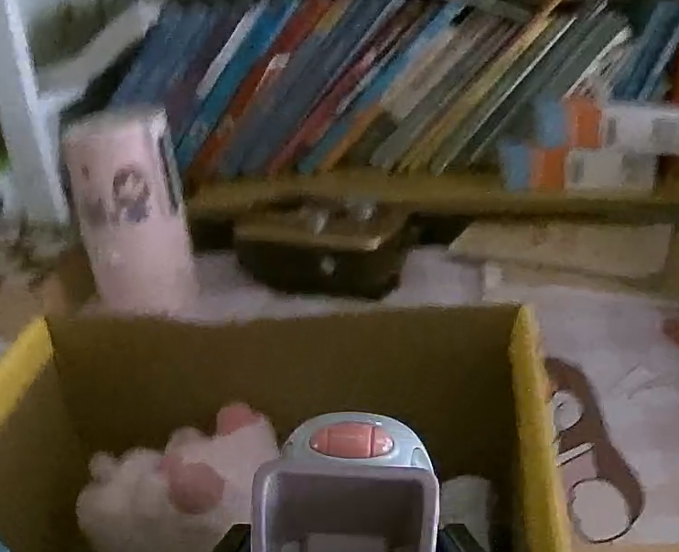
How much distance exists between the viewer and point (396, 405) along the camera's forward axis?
0.312 meters

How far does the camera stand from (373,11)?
0.619m

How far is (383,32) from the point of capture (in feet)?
2.056

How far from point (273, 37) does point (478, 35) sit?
19.5cm

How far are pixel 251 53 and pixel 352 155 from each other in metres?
0.146

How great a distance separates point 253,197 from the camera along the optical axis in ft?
2.177

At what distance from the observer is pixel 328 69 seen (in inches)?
25.62

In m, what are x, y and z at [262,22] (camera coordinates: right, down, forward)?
(-0.074, -0.249, 0.635)

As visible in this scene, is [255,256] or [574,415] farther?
[255,256]

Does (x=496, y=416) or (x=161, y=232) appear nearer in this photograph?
(x=496, y=416)

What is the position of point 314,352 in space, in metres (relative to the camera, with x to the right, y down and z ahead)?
(-0.011, 0.034, 0.307)

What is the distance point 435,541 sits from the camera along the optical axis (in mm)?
105

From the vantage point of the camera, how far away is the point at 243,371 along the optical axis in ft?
1.035

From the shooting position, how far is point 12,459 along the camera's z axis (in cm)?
28.3

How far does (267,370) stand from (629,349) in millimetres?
269

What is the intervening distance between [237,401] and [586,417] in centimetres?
21.1

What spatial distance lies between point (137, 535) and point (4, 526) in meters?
0.066

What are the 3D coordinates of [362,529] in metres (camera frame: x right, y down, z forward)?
(0.004, 0.044, 0.114)

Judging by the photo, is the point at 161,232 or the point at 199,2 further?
the point at 199,2

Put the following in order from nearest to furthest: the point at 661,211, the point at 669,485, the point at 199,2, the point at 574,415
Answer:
1. the point at 669,485
2. the point at 574,415
3. the point at 661,211
4. the point at 199,2

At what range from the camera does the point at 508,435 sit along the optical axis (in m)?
0.309

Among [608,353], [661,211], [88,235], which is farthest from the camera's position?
[661,211]

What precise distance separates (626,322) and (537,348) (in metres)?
0.255
